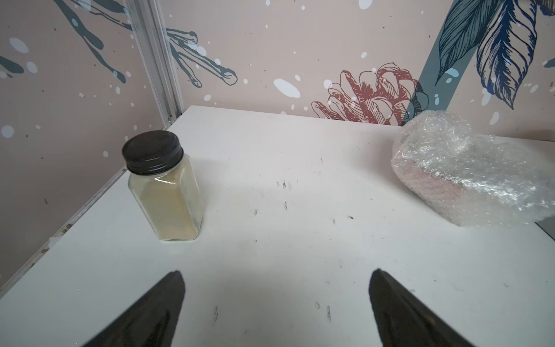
Input: How much left-right adjustment before the fingers are lined up with the bubble wrap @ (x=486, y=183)?
1. right: 21.9 cm 2. left: 21.9 cm
Output: 1. right: 21.9 cm
Input: How deep is the bubble wrap relative to the fingertips, in the gripper's pointing direction?
1. 16.0 cm 2. 11.1 cm
Output: 2. 11.1 cm
